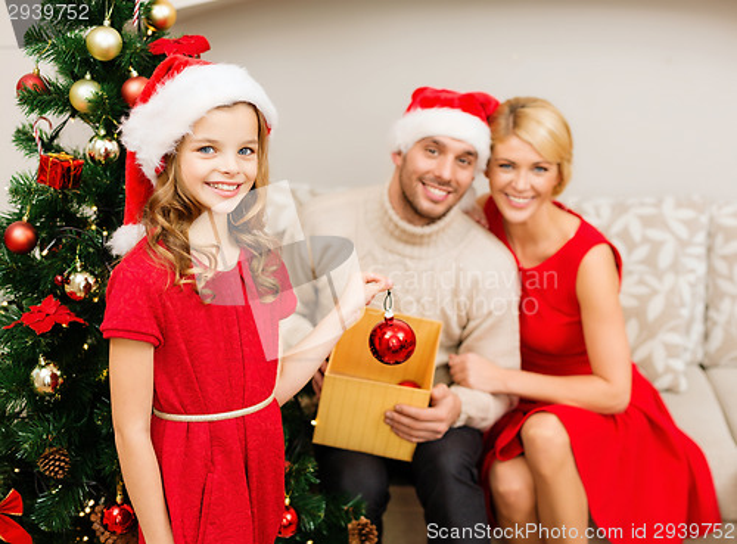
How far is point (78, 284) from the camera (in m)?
1.167
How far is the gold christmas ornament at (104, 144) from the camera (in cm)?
118.2
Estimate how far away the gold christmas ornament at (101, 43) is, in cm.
114.5
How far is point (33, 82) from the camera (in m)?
1.170
